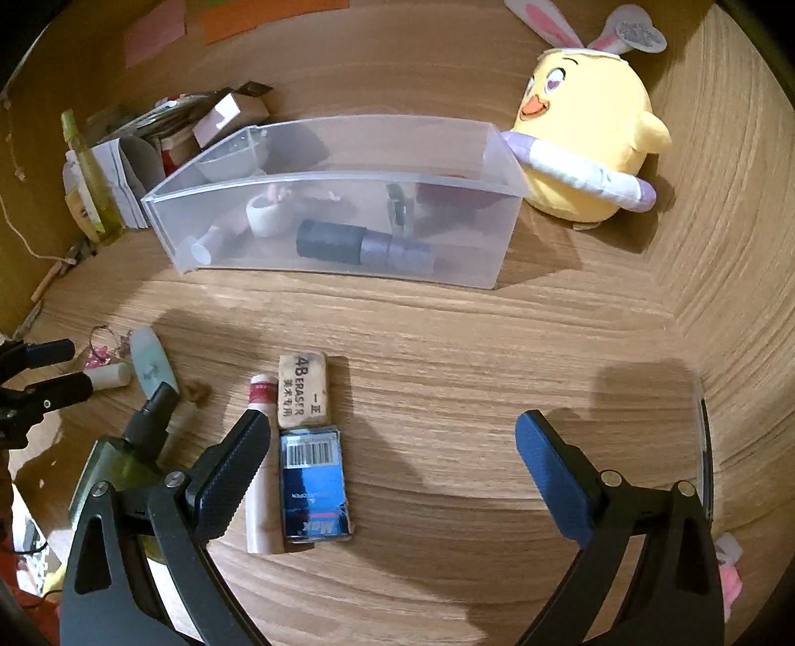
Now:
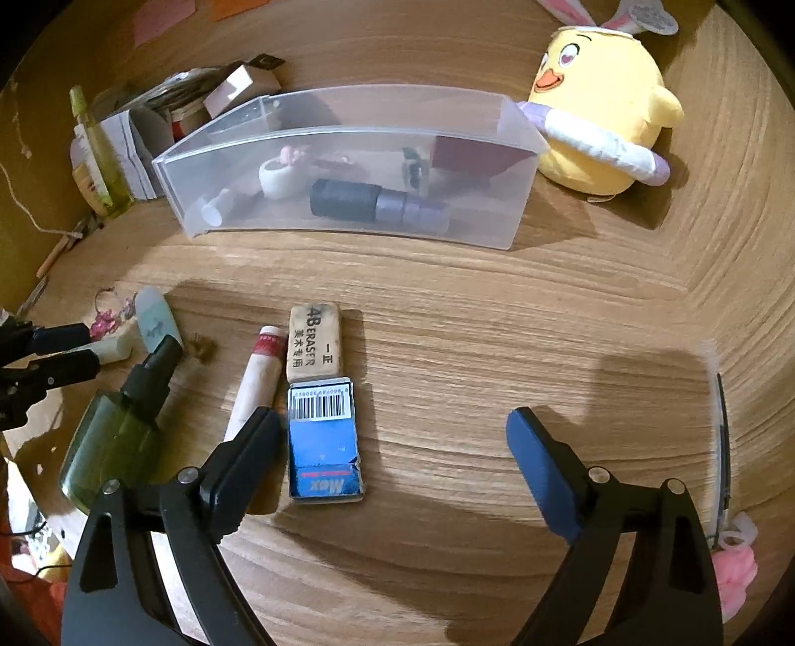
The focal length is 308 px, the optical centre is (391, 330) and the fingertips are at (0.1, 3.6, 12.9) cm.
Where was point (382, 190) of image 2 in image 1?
[367, 232]
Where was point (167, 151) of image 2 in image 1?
[156, 188]
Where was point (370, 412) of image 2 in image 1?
[357, 458]
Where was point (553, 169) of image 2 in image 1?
[539, 199]
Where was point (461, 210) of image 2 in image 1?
[446, 247]
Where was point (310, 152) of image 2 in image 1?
[296, 189]
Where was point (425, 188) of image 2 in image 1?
[410, 225]
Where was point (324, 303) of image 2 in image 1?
[312, 351]
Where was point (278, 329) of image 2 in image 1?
[268, 376]
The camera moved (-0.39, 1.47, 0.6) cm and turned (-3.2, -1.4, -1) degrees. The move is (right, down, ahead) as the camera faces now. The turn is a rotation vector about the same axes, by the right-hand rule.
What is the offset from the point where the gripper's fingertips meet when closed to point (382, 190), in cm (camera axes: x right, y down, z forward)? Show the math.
In image 1: (367, 232)
Lens distortion: too large to triangulate
Depth ≈ 16.2 cm
Right of the camera ≈ -0.5 cm
Down from the camera ≈ -8.0 cm
Offset = (right, down, depth) − fingertips = (-0.5, -8.0, 16.2) − (0.1, 3.6, 12.9) = (-0.6, -11.6, 3.3) cm
If I closed now, would that point be between the fingertips? no
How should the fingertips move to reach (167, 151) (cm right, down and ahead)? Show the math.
In image 1: (156, 188)
Lens distortion: too large to triangulate
Depth ≈ 15.5 cm
Right of the camera ≈ -16.9 cm
Down from the camera ≈ -13.5 cm
Offset = (right, down, depth) − fingertips = (-16.9, -13.5, 15.5) − (0.1, 3.6, 12.9) = (-17.0, -17.1, 2.6) cm
If I closed now, would that point be between the fingertips? no
